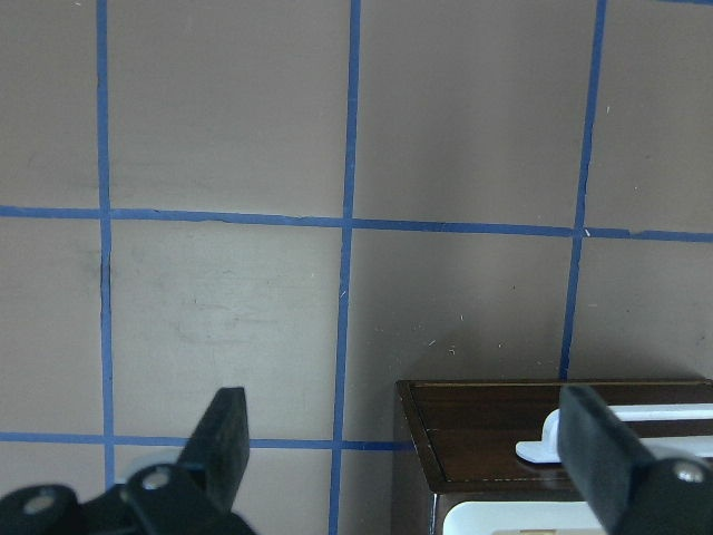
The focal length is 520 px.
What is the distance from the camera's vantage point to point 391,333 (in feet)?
1.786

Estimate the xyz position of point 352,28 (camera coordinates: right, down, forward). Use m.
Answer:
(-0.013, -0.231, 0.505)

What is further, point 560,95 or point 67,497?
point 560,95

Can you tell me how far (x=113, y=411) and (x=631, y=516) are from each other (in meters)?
0.562

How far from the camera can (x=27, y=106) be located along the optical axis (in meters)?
0.499

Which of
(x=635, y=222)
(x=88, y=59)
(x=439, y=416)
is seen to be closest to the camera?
(x=439, y=416)

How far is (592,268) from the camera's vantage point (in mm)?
546

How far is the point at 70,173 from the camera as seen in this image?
50.9 centimetres

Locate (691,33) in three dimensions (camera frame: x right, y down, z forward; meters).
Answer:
(0.328, -0.234, 0.522)

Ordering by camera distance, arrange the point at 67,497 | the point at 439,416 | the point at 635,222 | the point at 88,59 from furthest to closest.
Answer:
the point at 635,222 > the point at 88,59 > the point at 439,416 > the point at 67,497

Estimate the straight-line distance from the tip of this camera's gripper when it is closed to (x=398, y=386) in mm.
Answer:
387

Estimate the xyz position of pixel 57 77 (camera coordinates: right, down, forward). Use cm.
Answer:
(-29.5, -18.1, 49.7)

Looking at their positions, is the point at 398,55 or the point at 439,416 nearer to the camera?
the point at 439,416

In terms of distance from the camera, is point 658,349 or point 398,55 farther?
point 658,349

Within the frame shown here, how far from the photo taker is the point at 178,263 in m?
0.525

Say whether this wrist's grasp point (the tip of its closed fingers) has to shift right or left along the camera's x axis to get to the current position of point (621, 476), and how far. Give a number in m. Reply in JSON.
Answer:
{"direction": "right", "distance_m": 0.042}

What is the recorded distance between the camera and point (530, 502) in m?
0.337

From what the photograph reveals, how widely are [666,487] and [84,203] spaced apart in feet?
1.787

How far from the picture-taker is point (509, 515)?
12.82 inches

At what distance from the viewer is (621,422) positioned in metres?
0.120

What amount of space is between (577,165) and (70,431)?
1.942 ft

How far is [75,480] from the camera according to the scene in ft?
1.796

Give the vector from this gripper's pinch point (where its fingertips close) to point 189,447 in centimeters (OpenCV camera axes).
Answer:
(-4.9, 0.1, -4.7)

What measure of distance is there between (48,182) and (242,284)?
212 mm

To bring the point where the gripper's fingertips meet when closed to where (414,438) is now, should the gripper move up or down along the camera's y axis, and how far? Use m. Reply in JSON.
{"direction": "down", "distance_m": 0.099}

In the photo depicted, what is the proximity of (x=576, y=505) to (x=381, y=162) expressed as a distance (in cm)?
34.1

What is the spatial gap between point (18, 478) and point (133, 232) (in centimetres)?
29.1
